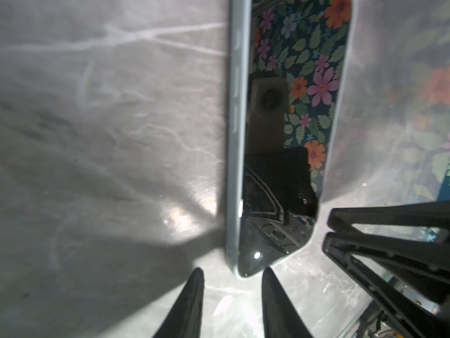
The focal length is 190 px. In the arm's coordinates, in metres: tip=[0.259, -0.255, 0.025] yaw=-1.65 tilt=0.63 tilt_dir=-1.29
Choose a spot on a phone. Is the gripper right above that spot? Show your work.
Phone: at (288, 35)
Going straight down, the gripper lands at: (217, 261)
Offset right in the picture ≈ 0.040 m
Offset up in the picture ≈ 0.111 m
Picture right, in the arm's axes = (cos(yaw), sin(yaw)) = (cos(-1.65), sin(-1.65)) = (-0.079, -0.997)
Picture up, in the arm's axes = (-sin(yaw), cos(yaw)) = (0.997, -0.079)
Move = offset right × picture right + offset up × picture up = 0.040 × (-0.079, -0.997) + 0.111 × (0.997, -0.079) = (0.108, -0.049) m
Target = tip + move = (0.259, -0.255) + (0.108, -0.049) = (0.367, -0.304) m
Distance to move = √(0.108² + (-0.049)²) = 0.119 m
Lined up (within 0.02 m)? 0.119 ≥ 0.02, so no
